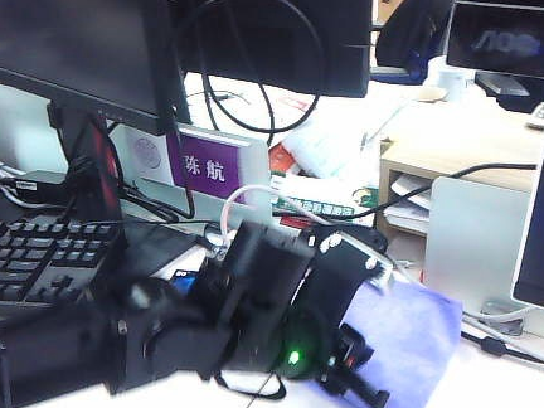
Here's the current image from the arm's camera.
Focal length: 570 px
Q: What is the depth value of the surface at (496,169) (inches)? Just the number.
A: 24.6
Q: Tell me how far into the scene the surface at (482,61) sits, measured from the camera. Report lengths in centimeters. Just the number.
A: 66.6
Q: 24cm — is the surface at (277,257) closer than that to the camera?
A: No.
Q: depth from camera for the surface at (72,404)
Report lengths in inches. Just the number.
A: 21.7
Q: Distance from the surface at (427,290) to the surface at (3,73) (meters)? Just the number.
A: 0.501
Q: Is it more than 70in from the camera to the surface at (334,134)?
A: No.
